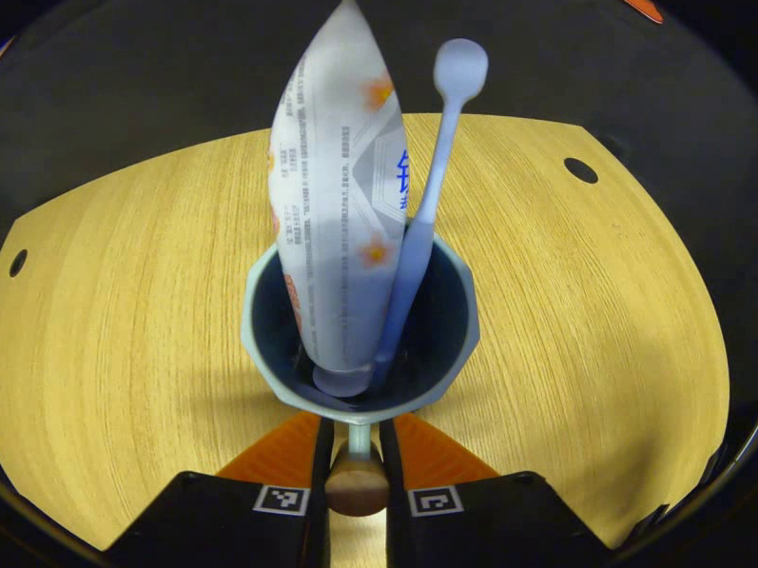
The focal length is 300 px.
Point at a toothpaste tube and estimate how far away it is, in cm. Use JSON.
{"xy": [337, 158], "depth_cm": 6.6}
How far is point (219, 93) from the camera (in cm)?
29.7
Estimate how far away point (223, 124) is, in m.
0.350
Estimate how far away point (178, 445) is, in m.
0.179
